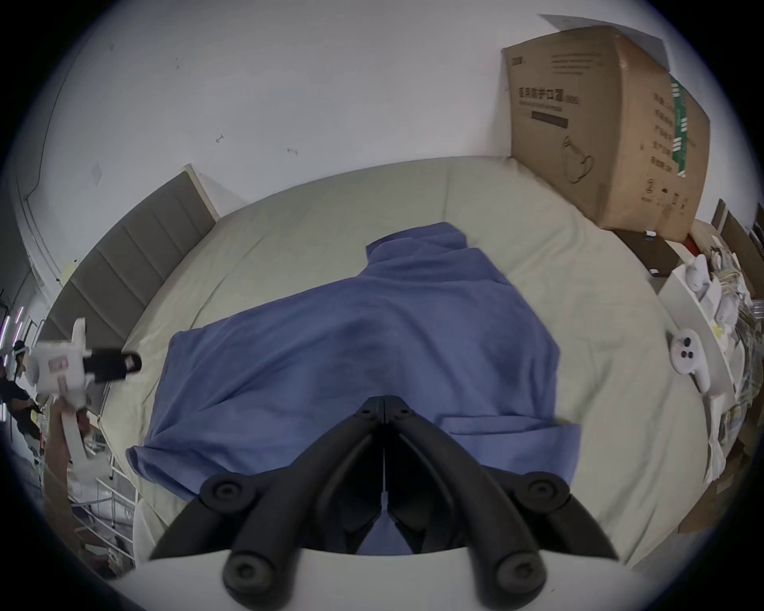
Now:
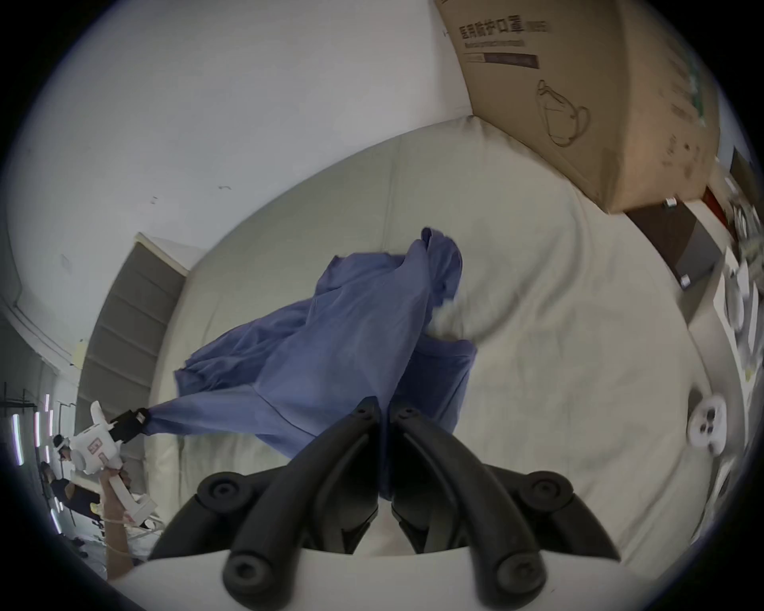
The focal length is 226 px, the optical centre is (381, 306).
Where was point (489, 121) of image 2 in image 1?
[523, 162]
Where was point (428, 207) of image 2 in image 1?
[476, 199]
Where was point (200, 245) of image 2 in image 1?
[243, 197]
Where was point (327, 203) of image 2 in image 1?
[391, 184]
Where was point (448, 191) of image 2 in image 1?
[490, 195]
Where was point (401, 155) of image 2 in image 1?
[453, 169]
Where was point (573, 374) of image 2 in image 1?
[578, 293]
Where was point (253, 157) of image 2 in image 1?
[327, 135]
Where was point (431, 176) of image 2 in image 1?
[478, 185]
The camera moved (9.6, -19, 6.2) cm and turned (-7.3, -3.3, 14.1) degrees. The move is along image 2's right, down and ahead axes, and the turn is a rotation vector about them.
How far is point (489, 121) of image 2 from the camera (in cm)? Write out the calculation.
Match in image 1: (523, 162)
Lens distortion: too large to triangulate
Depth by eye ≈ 46.2 cm
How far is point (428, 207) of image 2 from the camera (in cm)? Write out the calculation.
Match in image 1: (476, 199)
Lens distortion: too large to triangulate
Depth by eye ≈ 35.7 cm
